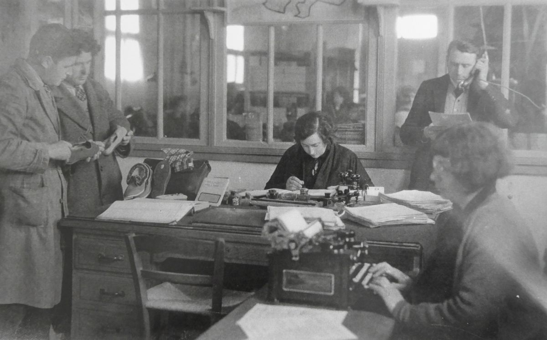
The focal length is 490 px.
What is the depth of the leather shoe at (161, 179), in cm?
248.3
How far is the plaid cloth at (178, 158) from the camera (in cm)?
255.7
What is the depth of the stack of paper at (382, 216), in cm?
190.5
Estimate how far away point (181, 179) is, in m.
2.479
